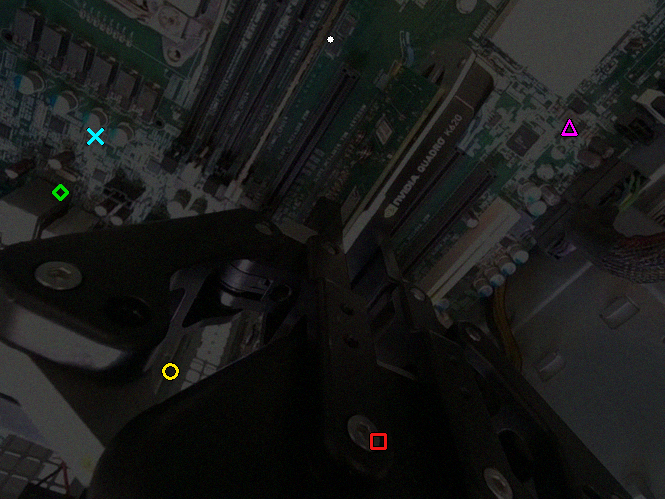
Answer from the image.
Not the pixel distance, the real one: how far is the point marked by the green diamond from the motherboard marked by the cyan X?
Taking depth into account, the point marked by the green diamond and the motherboard marked by the cyan X are 3.6 cm apart.
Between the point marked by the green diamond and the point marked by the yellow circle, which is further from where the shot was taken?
Depth comparison of the point marked by the yellow circle and the point marked by the green diamond: the farther is the point marked by the green diamond.
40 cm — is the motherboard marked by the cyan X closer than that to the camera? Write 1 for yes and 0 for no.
1
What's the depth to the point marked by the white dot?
The point marked by the white dot appears at a camera distance of 17.2 cm.
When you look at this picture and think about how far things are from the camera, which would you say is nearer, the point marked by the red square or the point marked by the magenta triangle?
In this photo, of the point marked by the red square and the point marked by the magenta triangle, the one closer to the camera is the point marked by the red square.
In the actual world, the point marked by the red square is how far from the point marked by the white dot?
The Euclidean distance from the point marked by the red square to the point marked by the white dot measures 16.0 cm.
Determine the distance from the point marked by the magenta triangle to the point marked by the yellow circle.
The 3D distance between the point marked by the magenta triangle and the point marked by the yellow circle comes to 21.2 cm.
